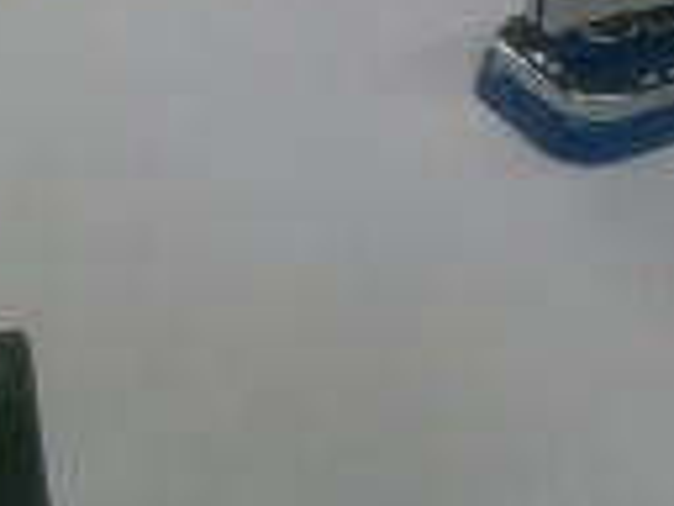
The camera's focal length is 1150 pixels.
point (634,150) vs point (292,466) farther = point (634,150)
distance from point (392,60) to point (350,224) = 81 millimeters
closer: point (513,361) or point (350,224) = point (513,361)
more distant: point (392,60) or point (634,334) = point (392,60)
